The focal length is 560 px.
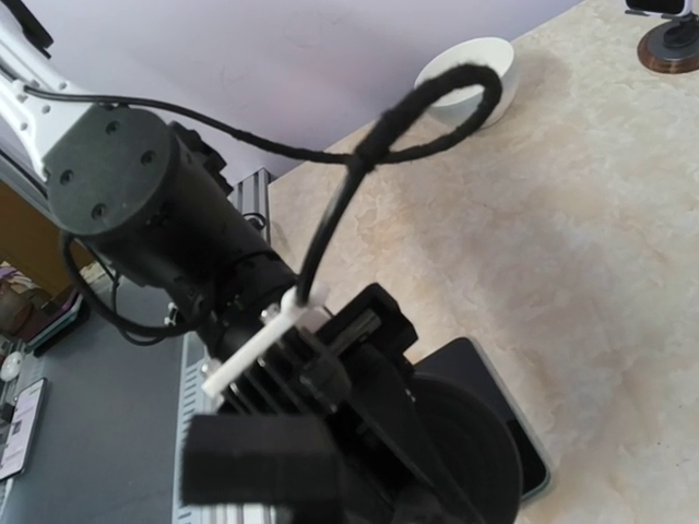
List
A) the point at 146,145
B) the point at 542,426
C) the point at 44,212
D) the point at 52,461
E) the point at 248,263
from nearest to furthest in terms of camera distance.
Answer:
the point at 146,145
the point at 248,263
the point at 542,426
the point at 52,461
the point at 44,212

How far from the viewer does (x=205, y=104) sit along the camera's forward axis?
2.483 feet

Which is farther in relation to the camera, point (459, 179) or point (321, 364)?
point (459, 179)

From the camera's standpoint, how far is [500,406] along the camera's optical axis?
39.3cm

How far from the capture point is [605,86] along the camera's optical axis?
543 millimetres

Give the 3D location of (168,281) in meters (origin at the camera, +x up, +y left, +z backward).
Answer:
(-0.008, 0.076, -0.237)

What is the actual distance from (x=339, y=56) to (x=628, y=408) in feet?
1.898

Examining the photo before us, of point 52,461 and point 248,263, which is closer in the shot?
point 248,263

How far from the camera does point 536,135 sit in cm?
55.6

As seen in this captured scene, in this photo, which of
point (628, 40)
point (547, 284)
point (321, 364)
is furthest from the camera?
point (628, 40)

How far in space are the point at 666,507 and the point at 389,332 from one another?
222mm

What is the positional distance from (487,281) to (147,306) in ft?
1.638

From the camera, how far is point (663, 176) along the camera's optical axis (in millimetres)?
439

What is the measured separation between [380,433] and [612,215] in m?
0.336

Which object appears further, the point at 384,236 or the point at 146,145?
the point at 384,236

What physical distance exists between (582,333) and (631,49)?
1.173ft

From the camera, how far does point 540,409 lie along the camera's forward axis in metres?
0.382

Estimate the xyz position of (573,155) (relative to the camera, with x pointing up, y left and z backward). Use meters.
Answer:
(0.103, -0.222, -0.510)

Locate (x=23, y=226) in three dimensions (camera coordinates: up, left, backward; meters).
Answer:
(0.108, 0.966, -1.539)

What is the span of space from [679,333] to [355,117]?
0.564 metres

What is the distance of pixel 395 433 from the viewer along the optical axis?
21.0cm

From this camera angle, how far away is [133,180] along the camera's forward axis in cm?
19.5

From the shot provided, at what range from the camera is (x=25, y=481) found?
675 mm
